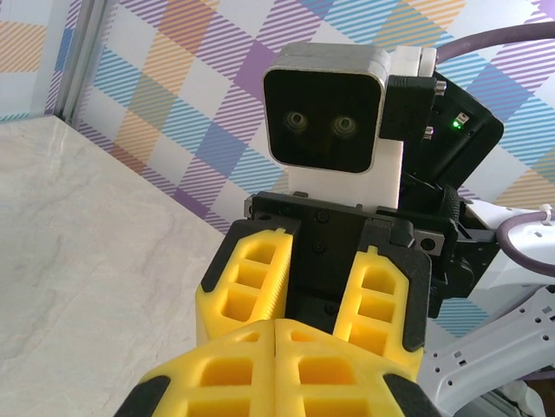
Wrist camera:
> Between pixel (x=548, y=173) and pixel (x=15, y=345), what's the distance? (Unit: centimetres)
approximately 81.2 centimetres
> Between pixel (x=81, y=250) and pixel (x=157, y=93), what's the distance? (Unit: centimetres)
approximately 36.8 centimetres
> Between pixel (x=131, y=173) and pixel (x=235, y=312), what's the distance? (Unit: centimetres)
approximately 64.4 centimetres
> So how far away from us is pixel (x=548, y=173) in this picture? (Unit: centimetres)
approximately 58.6 centimetres
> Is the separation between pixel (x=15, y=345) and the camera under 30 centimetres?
no
